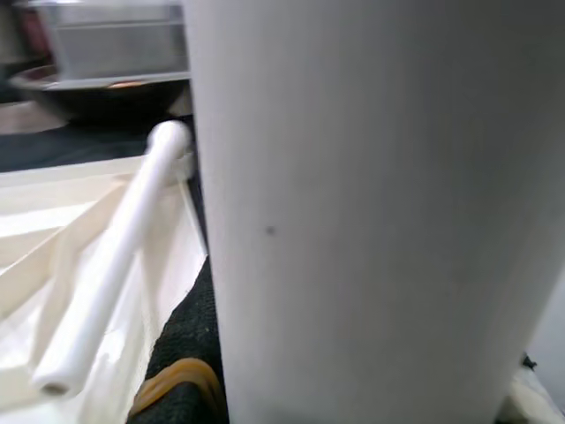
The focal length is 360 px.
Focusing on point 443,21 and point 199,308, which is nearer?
point 443,21

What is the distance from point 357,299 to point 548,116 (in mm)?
32

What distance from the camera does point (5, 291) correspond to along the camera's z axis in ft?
0.801

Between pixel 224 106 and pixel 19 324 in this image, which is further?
pixel 19 324

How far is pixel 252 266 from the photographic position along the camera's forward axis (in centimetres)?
5.4

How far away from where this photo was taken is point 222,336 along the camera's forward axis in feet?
0.215

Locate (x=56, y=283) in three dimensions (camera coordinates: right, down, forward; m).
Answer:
(-0.170, 0.057, 0.266)

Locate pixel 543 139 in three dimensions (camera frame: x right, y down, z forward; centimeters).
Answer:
(3.0, -0.8, 4.0)

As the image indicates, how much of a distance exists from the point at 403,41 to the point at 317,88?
0.010m

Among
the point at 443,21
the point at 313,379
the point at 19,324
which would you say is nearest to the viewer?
the point at 443,21

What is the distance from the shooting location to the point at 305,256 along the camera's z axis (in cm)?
4.9

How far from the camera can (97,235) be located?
0.317 meters

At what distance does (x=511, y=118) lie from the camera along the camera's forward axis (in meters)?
0.039

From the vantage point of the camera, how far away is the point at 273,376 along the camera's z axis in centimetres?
6.0

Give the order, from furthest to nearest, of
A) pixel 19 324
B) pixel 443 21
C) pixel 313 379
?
pixel 19 324 → pixel 313 379 → pixel 443 21

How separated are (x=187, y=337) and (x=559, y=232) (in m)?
0.062

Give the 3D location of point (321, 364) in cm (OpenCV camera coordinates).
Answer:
(0.6, 2.5, 5.7)

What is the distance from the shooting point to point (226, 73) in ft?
0.149

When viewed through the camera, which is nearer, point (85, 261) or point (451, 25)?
point (451, 25)

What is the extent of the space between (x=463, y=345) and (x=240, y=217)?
0.128 feet

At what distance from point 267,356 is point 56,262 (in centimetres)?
27.3

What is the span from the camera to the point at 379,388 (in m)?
0.058
